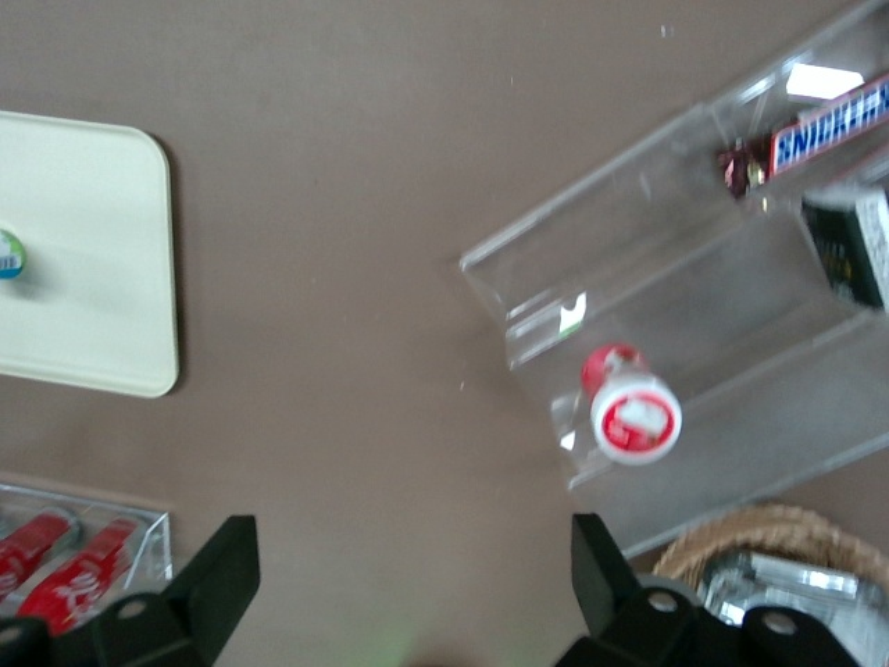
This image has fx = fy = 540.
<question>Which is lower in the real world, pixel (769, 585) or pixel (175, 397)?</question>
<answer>Pixel (175, 397).</answer>
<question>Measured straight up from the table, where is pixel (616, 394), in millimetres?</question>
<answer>171 mm.</answer>
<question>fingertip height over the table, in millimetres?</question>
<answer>356 mm.</answer>
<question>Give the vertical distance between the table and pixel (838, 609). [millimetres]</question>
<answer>79 mm.</answer>
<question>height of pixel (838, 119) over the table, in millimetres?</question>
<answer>51 mm.</answer>
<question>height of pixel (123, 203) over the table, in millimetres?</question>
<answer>0 mm.</answer>
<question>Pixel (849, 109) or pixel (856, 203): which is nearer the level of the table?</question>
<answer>Pixel (849, 109).</answer>
